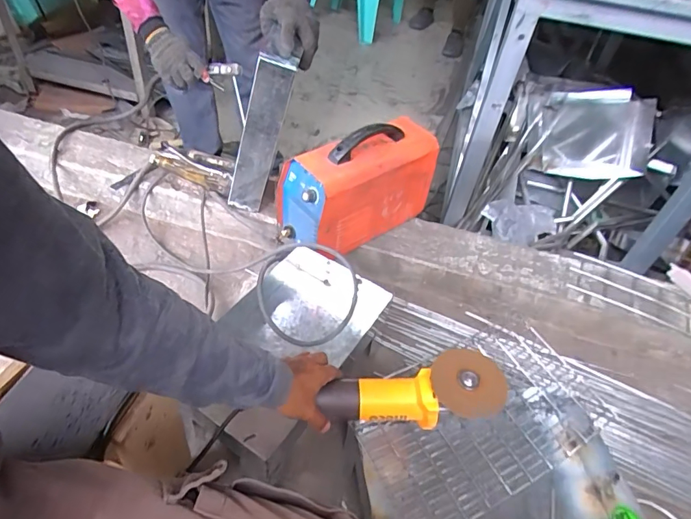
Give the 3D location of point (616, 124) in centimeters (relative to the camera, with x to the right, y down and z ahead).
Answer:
(100.8, -50.2, 170.5)

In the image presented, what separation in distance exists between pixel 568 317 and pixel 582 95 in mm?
809

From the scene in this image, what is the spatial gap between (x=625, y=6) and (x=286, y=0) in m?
0.66

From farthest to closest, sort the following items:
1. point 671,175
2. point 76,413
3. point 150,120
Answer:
point 150,120 → point 671,175 → point 76,413

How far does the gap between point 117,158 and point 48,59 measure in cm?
130.7

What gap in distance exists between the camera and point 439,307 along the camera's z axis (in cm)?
107.6

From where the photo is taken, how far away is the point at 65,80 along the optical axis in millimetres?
1905

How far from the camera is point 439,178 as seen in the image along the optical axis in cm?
200.2

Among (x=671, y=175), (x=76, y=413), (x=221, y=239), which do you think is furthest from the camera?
(x=671, y=175)

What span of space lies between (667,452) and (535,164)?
1060 millimetres

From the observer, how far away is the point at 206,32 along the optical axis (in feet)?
4.36

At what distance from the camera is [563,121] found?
161.6 cm

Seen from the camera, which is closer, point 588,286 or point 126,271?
point 126,271

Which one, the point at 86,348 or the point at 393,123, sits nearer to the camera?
the point at 86,348

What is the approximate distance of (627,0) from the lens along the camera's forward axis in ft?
2.90

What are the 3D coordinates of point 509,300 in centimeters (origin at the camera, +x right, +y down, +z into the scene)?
(35.9, 9.0, 100.9)

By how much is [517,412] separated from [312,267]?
1.496 feet

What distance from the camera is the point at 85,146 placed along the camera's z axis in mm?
1136

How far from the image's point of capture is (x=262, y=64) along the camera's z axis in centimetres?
80.2

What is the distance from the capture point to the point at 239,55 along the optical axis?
1.39 metres

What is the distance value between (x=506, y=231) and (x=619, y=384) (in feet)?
1.75

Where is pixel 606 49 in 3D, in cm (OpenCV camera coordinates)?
(110.2, -88.7, 192.9)
